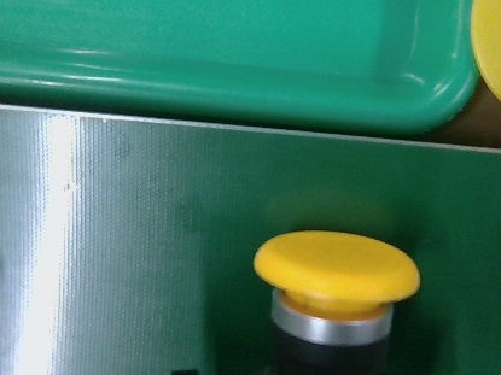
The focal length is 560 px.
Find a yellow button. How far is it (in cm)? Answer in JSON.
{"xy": [336, 275], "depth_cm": 12.6}
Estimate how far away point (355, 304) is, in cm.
12.7
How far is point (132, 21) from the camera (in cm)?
21.2
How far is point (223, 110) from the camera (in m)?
0.19
